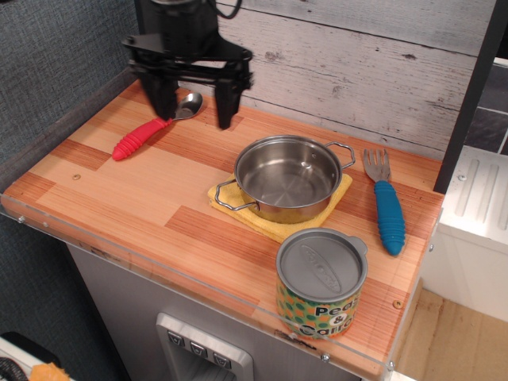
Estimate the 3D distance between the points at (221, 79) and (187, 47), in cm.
3.3
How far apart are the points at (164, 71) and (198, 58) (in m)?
0.040
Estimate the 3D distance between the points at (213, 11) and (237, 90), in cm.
6.0
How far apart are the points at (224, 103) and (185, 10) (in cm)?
7.5
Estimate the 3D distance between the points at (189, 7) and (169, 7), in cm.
1.4
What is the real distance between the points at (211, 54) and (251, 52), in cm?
2.9
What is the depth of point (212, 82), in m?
0.372
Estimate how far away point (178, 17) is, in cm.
33.1
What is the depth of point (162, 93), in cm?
39.2
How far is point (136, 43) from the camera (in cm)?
36.8
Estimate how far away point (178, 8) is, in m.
0.326
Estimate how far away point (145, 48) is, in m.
0.363
